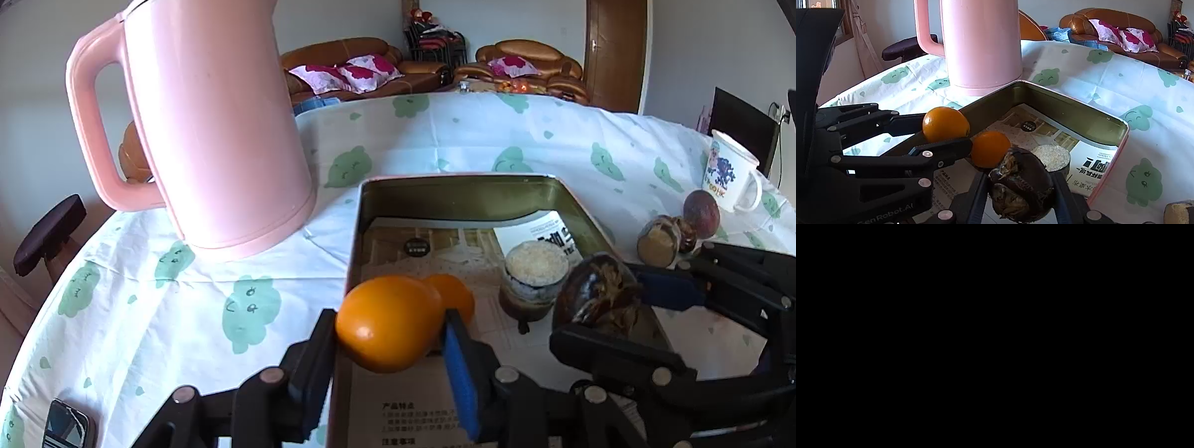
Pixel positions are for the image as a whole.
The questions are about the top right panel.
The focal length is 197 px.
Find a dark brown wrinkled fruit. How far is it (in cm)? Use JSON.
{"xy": [1020, 191], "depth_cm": 9.8}
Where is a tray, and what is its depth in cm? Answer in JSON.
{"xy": [1079, 111], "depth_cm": 21.1}
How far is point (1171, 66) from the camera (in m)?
2.133
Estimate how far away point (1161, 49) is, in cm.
233.7
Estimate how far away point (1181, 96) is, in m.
0.235
